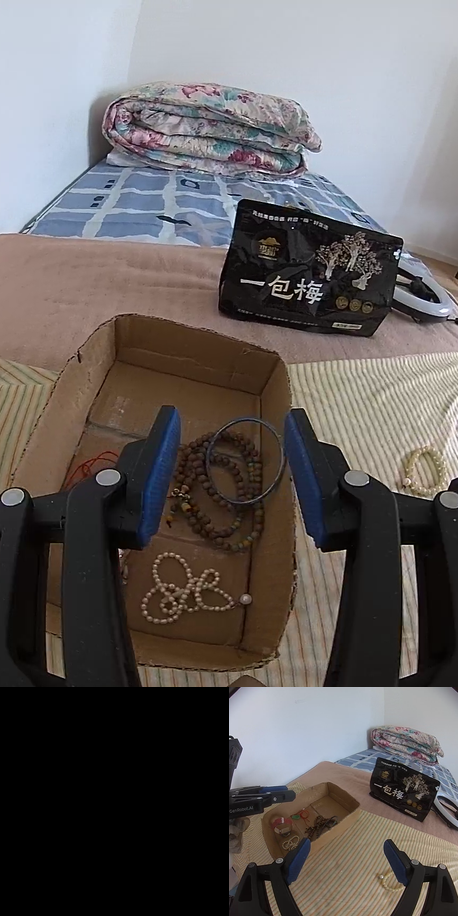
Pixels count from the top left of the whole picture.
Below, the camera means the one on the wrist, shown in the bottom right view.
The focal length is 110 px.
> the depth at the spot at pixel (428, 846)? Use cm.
22.2 centimetres
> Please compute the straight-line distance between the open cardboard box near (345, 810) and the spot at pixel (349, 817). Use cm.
8.7 centimetres
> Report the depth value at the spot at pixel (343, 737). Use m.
0.718 metres
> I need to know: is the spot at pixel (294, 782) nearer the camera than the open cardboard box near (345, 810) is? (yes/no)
no
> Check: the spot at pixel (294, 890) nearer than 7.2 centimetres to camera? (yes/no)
no
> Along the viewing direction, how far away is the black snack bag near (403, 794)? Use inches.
12.5 inches
